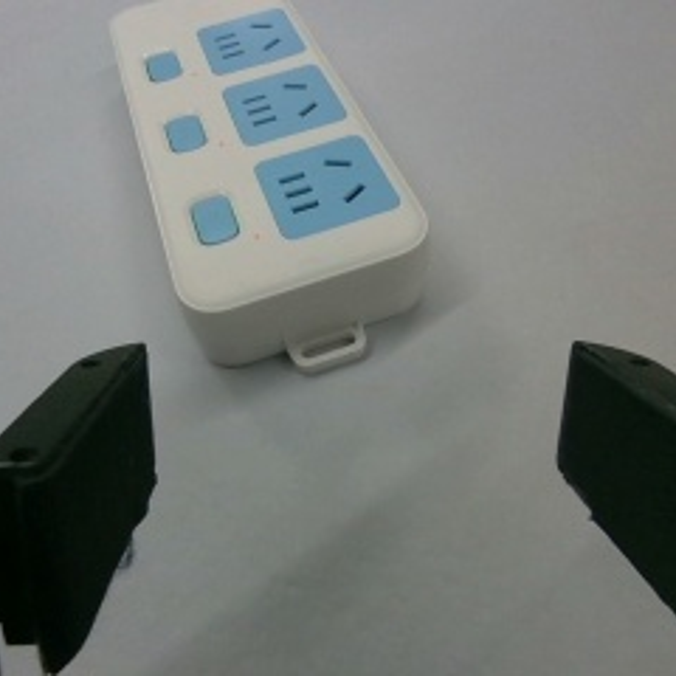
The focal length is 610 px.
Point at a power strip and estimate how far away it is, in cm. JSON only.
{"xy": [291, 218], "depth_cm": 17.0}
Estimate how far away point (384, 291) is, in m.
0.168
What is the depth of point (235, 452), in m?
0.164
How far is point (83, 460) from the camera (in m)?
0.075
